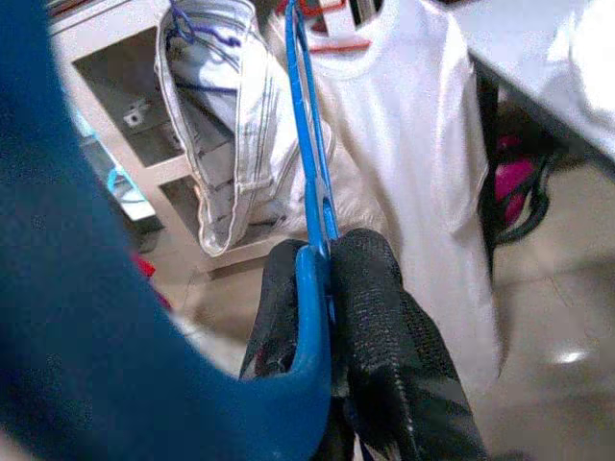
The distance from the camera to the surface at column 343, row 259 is 8 cm.
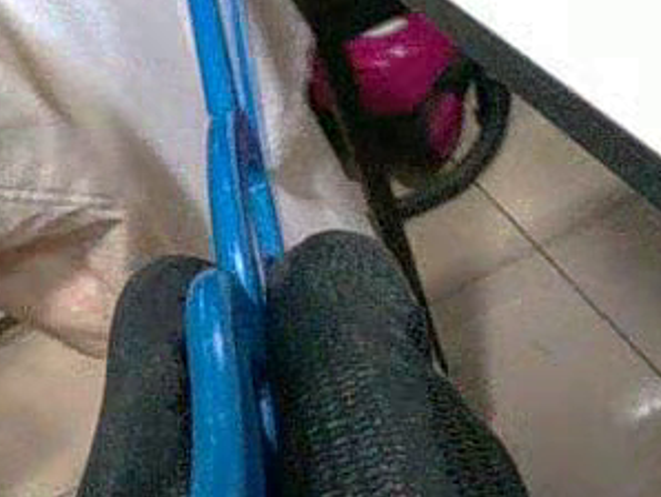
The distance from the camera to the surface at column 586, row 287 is 116 cm.
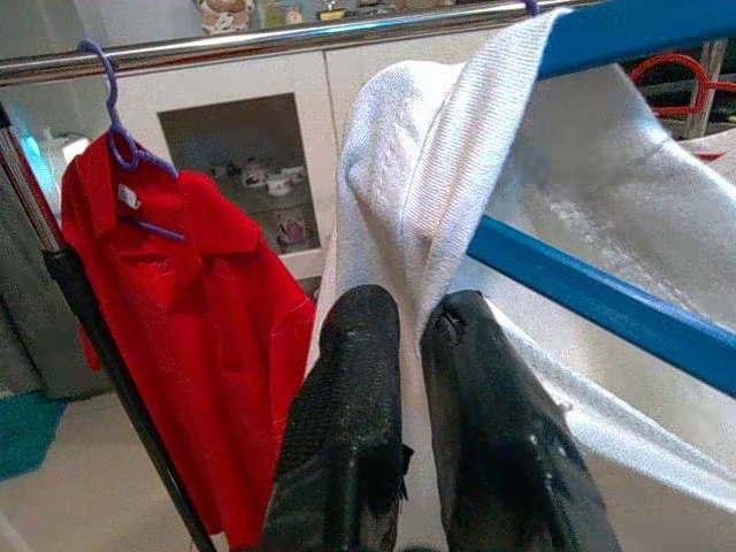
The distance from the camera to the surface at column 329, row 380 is 7 cm.
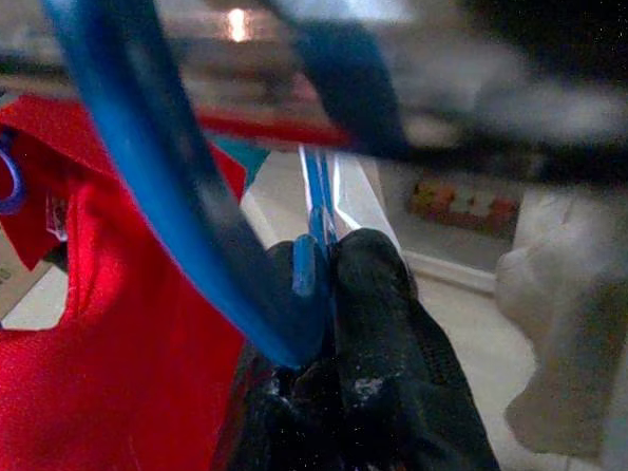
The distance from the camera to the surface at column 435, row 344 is 6 cm.
